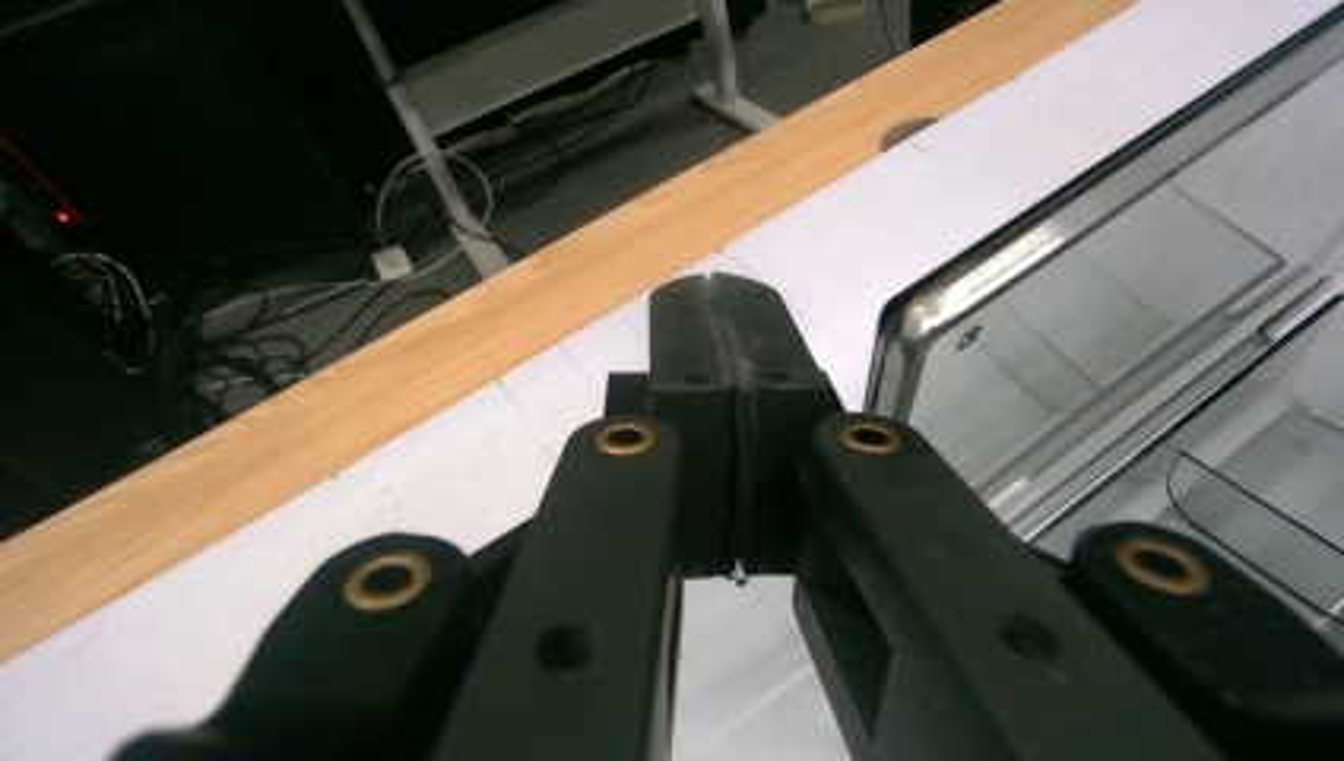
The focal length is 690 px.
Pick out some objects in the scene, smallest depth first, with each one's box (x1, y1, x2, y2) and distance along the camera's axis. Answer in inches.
- black cable: [190, 393, 231, 431]; 54.7 in
- white metal stand: [346, 0, 510, 279]; 60.7 in
- white metal stand: [694, 0, 777, 130]; 66.0 in
- black cable: [482, 60, 656, 203]; 76.0 in

